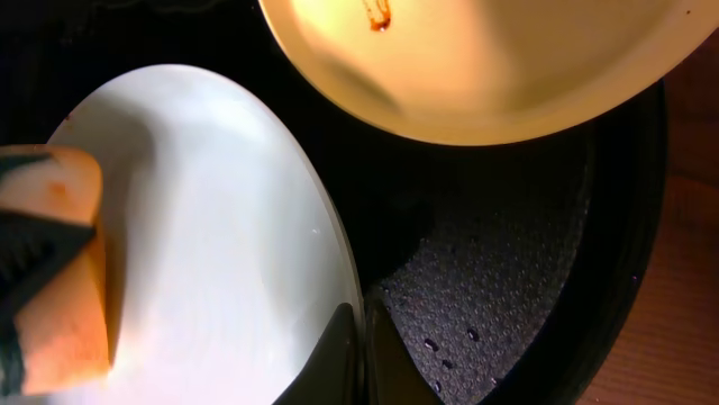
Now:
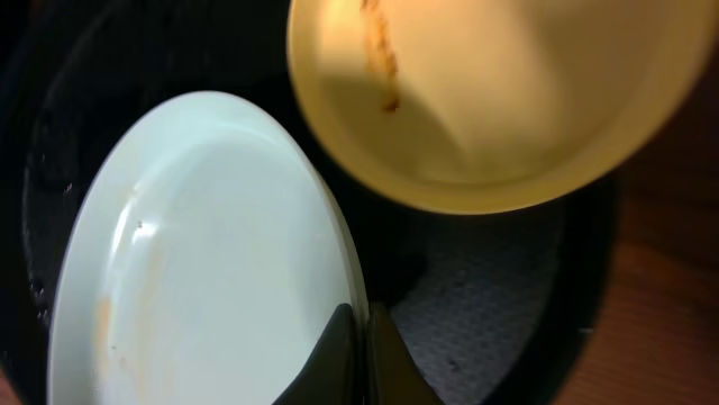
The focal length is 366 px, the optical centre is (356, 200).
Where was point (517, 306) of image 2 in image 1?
[544, 258]
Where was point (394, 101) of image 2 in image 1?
[385, 16]
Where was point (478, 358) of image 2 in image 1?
[501, 323]
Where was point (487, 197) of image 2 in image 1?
[506, 125]
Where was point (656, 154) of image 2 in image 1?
[700, 67]
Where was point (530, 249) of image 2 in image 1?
[557, 189]
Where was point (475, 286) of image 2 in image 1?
[494, 238]
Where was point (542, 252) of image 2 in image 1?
[570, 192]
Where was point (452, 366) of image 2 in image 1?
[471, 335]
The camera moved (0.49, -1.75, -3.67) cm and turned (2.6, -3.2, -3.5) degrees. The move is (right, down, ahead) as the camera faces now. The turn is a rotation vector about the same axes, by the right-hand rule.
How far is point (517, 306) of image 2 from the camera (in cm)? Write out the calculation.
Match in image 1: (544, 258)
Lens distortion: small
Corrected for the turn = (544, 258) rotated by (-2.6, 3.2, 3.5) degrees = (568, 290)
Parallax in x = 568 − 517 = 51 px
Pixels from centre = 568 − 356 = 212 px
Depth = (focal length × move right − pixels from centre × move ahead) ÷ parallax = (366 × 0.49 − 212 × (-3.67)) ÷ 51 = (179.34 − (-778.04)) ÷ 51 = 957.38 ÷ 51 = 18.8 cm
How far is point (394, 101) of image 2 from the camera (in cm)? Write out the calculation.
Match in image 1: (385, 16)
Lens distortion: small
Corrected for the turn = (385, 16) rotated by (-2.6, 3.2, 3.5) degrees = (415, 38)
Parallax in y = 38 − 101 = -63 px
Pixels from centre = 38 − 200 = -162 px
Depth = (focal length × move down − pixels from centre × move ahead) ÷ parallax = (366 × (-1.75) − (-162) × (-3.67)) ÷ (-63) = (-640.5 − 594.54) ÷ (-63) = -1235.04 ÷ (-63) = 19.6 cm
